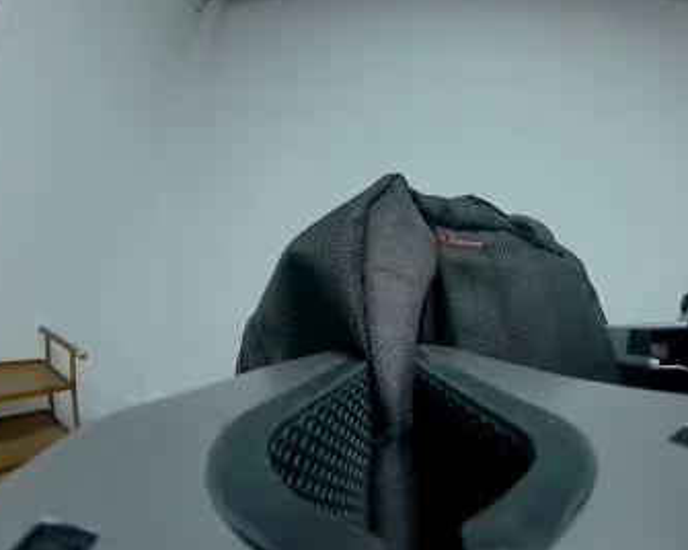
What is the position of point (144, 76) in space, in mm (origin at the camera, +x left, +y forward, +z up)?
(936, 1106, 821)

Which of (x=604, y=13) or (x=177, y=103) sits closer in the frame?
(x=604, y=13)

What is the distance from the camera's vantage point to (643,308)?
861 millimetres

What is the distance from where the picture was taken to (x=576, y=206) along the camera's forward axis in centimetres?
90.8

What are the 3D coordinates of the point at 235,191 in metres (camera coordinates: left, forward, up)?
(0.467, 1.263, 0.335)

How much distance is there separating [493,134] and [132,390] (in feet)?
6.26

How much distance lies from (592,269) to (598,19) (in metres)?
1.10

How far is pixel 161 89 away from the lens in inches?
47.47

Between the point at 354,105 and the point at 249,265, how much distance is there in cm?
77.3

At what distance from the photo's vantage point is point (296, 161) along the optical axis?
1186mm

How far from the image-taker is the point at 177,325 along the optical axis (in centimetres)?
136.3

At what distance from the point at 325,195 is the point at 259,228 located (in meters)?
0.30

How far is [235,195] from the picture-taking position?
1.26m

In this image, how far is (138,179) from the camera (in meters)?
1.24

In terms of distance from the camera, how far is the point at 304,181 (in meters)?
1.18

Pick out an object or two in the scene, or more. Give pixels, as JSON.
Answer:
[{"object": "mesh shoulder strap", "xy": [391, 286]}]

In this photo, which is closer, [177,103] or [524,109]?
[524,109]
